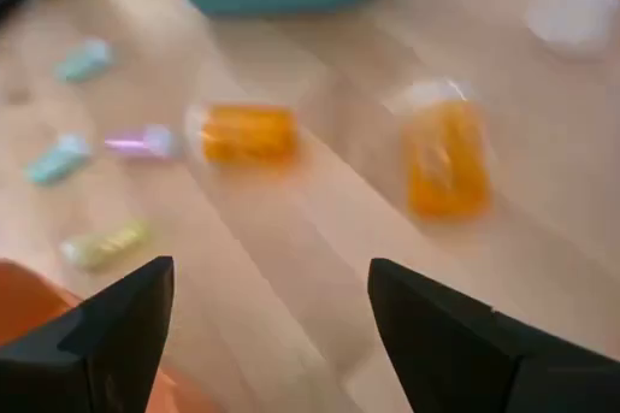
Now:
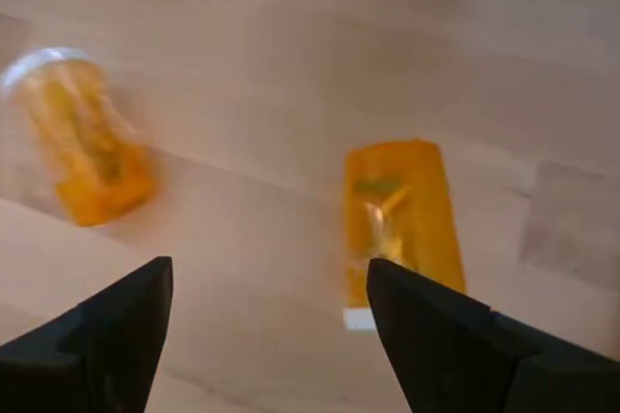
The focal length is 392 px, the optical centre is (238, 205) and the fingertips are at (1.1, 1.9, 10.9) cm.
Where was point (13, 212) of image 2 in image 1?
[355, 180]
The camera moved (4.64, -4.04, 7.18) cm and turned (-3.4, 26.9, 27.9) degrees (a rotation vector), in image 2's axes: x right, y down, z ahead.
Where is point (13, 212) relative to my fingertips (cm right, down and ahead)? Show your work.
Same point in image 1: (355, 180)
Lens distortion: small
Corrected for the turn = (355, 180) rotated by (3.4, -26.9, -27.9) degrees = (143, 151)
Shift in x = 143 - 13 = 130 px
Pixels from centre = 143 - 238 = -95 px
Depth = (focal length × move right - pixels from centre × move ahead) / shift = (392 × 4.64 - (-95) × 7.18) / 130 = (1818.88 - (-682.1)) / 130 = 2500.98 / 130 = 19.2 cm
Right of the camera = (x - centre x) × depth / focal length = (13 - 238) × 19.2 / 392 = -11.0 cm
Down from the camera = (y - centre y) × depth / focal length = (212 - 205) × 19.2 / 392 = 0.3 cm
From the fingertips = (right, down, depth) - fingertips = (-11.0, 0.3, 19.2) - (1.1, 1.9, 10.9) = (-12.1, -1.6, 8.3) cm
Between the fingers? no
